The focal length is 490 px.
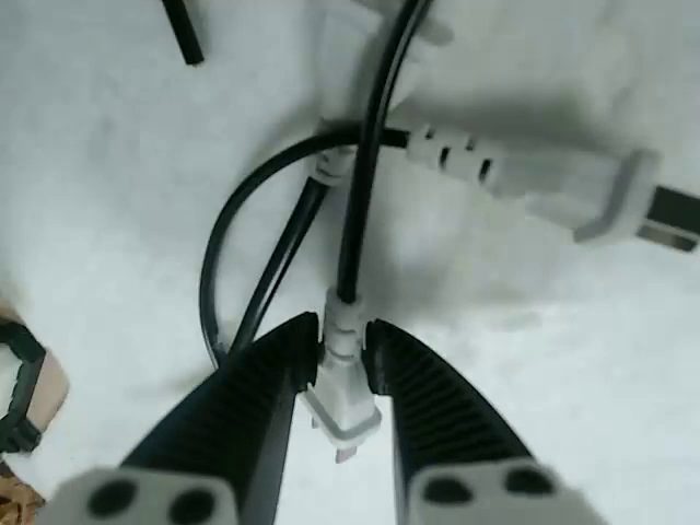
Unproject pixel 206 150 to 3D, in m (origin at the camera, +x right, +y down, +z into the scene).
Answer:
(-0.037, -0.027, 0.117)

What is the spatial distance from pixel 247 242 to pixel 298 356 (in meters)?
0.03

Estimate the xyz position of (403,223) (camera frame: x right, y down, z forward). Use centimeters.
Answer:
(0.9, -0.9, 11.3)

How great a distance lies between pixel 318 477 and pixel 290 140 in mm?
117

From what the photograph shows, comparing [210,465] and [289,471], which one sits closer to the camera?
[210,465]

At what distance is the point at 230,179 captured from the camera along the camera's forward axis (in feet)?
0.39

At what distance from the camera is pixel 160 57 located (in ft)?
0.36

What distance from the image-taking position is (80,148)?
0.13 metres

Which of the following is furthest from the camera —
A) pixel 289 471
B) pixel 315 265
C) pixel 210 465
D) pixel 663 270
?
pixel 289 471

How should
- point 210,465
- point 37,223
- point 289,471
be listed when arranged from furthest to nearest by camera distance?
point 289,471 → point 37,223 → point 210,465

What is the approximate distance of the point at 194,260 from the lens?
136 mm

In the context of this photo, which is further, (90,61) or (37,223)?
(37,223)

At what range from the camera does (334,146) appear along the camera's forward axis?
0.10m

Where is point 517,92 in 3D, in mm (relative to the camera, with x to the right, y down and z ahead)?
(29, -32, 93)

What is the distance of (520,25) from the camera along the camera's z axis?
0.286ft

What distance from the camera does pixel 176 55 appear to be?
0.11 meters

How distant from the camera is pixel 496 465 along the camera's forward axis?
0.08 m

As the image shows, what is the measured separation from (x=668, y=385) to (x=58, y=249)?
0.17 metres

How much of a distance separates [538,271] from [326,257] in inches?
1.97

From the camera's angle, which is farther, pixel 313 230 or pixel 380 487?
pixel 380 487

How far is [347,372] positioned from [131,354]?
8.4 cm

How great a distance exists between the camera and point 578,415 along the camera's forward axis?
126 millimetres

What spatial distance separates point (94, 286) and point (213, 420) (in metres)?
0.08
